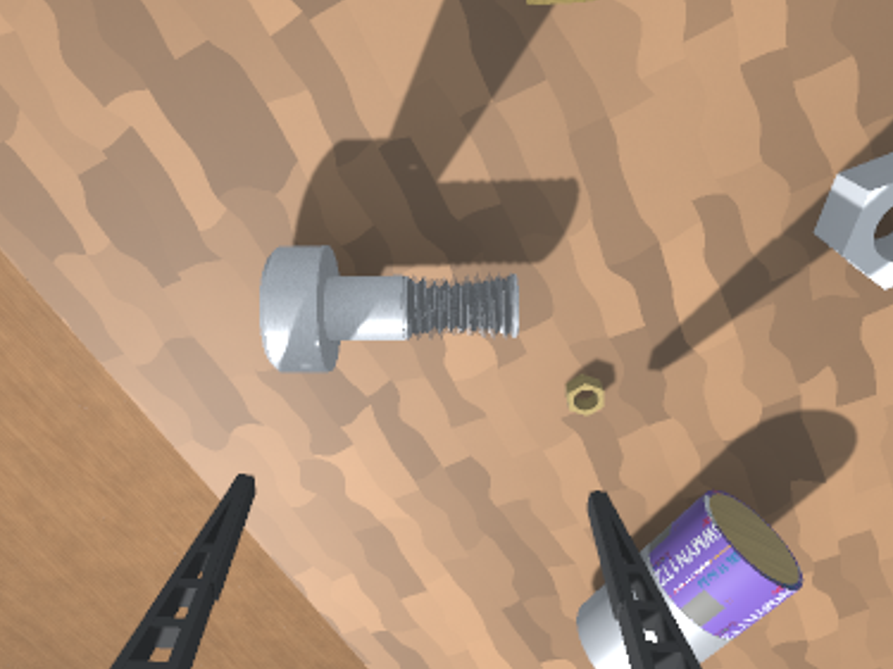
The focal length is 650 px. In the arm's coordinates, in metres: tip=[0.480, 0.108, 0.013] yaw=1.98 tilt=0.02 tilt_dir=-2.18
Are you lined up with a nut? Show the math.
Nut: pixel (586, 403)
Going straight down, the gripper lands at: (424, 425)
Error right in the picture ~ 0.045 m
Error up in the picture ~ 0.012 m
Picture right, in the arm's axes = (cos(yaw), sin(yaw)) = (cos(1.98), sin(1.98)) = (-0.398, 0.917)
Picture up, in the arm's axes = (-sin(yaw), cos(yaw)) = (-0.917, -0.398)
Move = error right * picture right + error up * picture up = 0.045 * (-0.398, 0.917) + 0.012 * (-0.917, -0.398) = (-0.029, 0.036) m
Target = tip + move = (0.480, 0.108) + (-0.029, 0.036) = (0.451, 0.144) m
Distance to move = sqrt((-0.029)**2 + 0.036**2) = 0.046 m
Lined up (within 0.02 m)? 0.046 >= 0.02, so no
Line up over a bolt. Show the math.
Bolt: pixel (365, 308)
Going straight down, the gripper lands at: (424, 425)
Error right in the picture ~ -0.014 m
Error up in the picture ~ 0.051 m
Picture right, in the arm's axes = (cos(yaw), sin(yaw)) = (cos(1.98), sin(1.98)) = (-0.398, 0.917)
Picture up, in the arm's axes = (-sin(yaw), cos(yaw)) = (-0.917, -0.398)
Move = error right * picture right + error up * picture up = -0.014 * (-0.398, 0.917) + 0.051 * (-0.917, -0.398) = (-0.041, -0.033) m
Target = tip + move = (0.480, 0.108) + (-0.041, -0.033) = (0.439, 0.075) m
Distance to move = sqrt((-0.041)**2 + (-0.033)**2) = 0.053 m
Lined up to begin with (within 0.02 m)? 0.053 >= 0.02, so no
